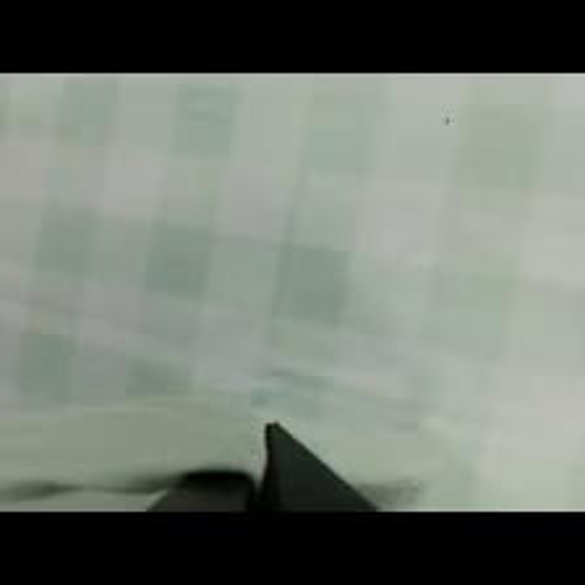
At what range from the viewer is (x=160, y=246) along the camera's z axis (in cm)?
33.9

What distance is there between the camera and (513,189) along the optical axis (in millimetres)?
280

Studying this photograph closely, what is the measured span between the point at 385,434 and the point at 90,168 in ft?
0.739

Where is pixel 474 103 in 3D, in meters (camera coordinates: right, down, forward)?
(0.105, -0.107, 0.287)

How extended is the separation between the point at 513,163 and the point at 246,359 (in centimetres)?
16.1

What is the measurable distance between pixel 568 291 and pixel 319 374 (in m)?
0.121

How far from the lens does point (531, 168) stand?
278 millimetres

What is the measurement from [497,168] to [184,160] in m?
0.163

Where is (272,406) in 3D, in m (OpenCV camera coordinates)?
(0.010, 0.042, 0.315)

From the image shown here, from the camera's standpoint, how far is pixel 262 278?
12.55 inches

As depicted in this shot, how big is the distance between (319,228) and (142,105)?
12.8cm

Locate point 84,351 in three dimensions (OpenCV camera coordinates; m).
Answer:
(-0.099, 0.015, 0.353)

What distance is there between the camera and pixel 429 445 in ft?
0.951

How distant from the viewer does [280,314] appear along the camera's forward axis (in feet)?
1.033

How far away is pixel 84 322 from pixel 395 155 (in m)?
0.197

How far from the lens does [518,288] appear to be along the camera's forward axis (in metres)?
0.279

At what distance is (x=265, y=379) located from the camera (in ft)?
1.038

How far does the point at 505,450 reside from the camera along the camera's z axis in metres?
0.276
